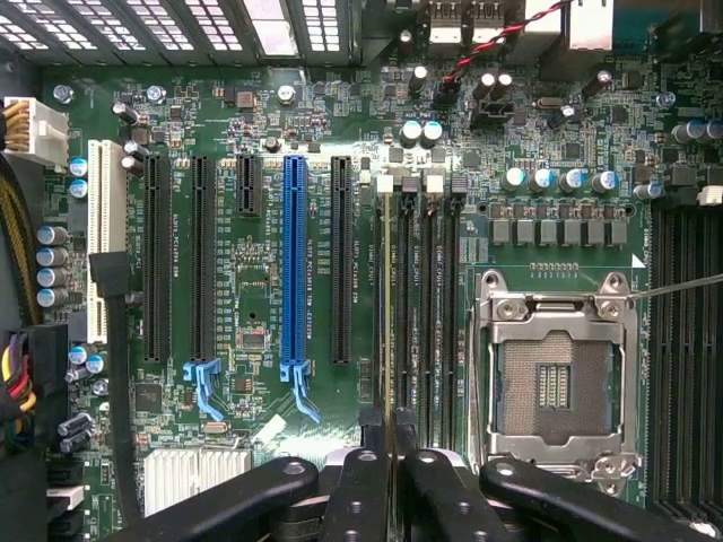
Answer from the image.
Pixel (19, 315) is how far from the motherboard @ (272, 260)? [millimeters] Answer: about 115 millimeters
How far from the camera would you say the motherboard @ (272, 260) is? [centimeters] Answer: about 20.0 centimeters
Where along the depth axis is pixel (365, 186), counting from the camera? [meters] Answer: about 0.199 meters
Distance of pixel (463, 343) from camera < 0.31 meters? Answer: yes
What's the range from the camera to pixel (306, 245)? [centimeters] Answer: about 19.9 centimeters
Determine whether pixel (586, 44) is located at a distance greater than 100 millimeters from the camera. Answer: yes
